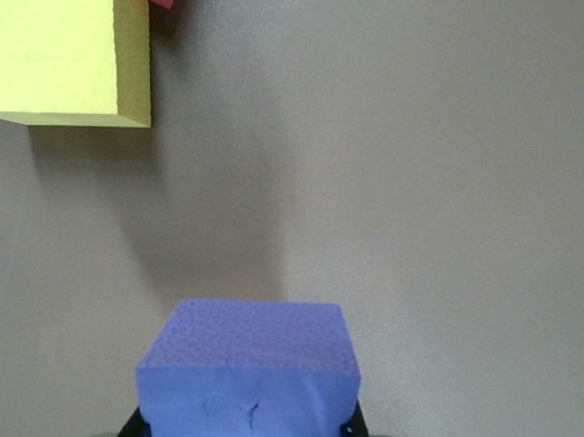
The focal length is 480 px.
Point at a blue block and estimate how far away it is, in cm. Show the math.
Pixel: (248, 384)
Opposite edges: (145, 419), (349, 419)
Size in pixels = 349 − 145 = 204 px
Physical size ≈ 5.5 cm
Depth = focal length × physical size / size in pixels = 480 × 5.5 / 204 = 12.9 cm
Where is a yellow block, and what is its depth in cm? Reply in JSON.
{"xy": [47, 19], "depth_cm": 17.7}
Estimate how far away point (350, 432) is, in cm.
12.9
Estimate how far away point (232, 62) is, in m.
0.239
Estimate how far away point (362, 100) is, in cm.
24.5
